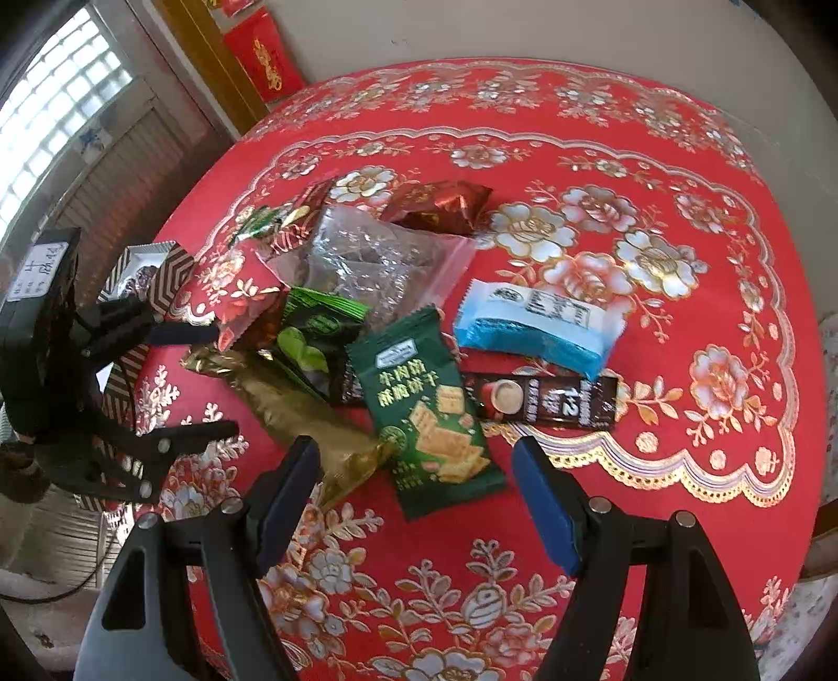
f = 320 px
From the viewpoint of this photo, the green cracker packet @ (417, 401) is 15.0 cm away.
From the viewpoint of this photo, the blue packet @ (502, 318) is 14.8 cm away.
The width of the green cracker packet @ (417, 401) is 4.6 cm.
